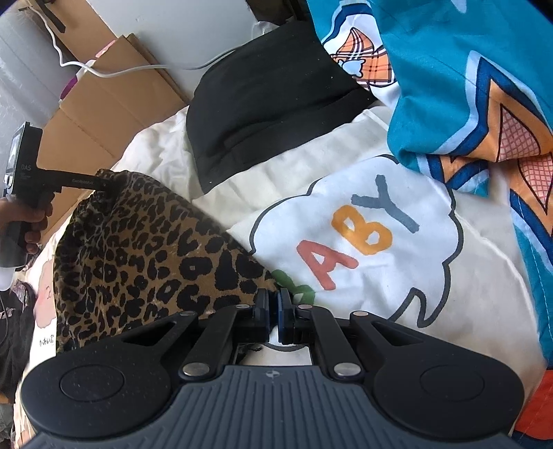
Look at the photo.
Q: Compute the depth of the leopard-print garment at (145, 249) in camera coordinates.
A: 9.5 in
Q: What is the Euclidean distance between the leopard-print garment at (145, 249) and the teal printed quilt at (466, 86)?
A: 12.1 in
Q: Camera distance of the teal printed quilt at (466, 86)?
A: 4.2 in
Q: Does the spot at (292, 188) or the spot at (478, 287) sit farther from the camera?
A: the spot at (292, 188)
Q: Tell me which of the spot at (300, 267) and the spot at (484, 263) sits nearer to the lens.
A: the spot at (484, 263)
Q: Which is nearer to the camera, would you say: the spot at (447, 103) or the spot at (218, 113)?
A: the spot at (447, 103)
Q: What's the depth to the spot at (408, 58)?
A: 5.4 in
